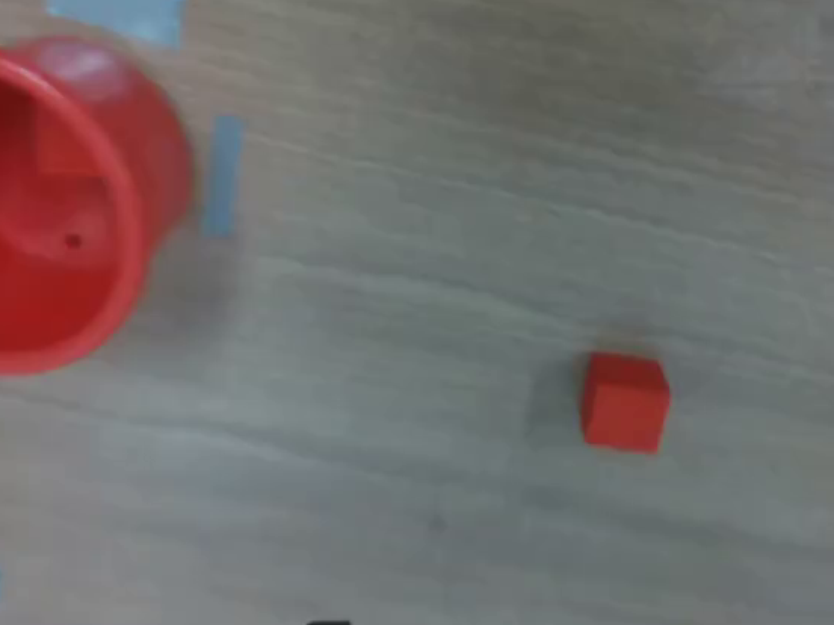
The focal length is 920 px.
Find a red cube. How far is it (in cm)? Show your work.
Location: (627, 388)
Edges: (618, 447), (634, 357)
Apparent size = sqrt((634 - 618)^2 + (447 - 357)^2) = 91 px
True size ≈ 3.4 cm
Distance from the camera = focal length * true size / apparent size = 920 * 3.4 / 91 = 34.4 cm
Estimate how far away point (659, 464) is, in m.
0.355
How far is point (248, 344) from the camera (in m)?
0.345
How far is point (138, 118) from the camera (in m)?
0.280
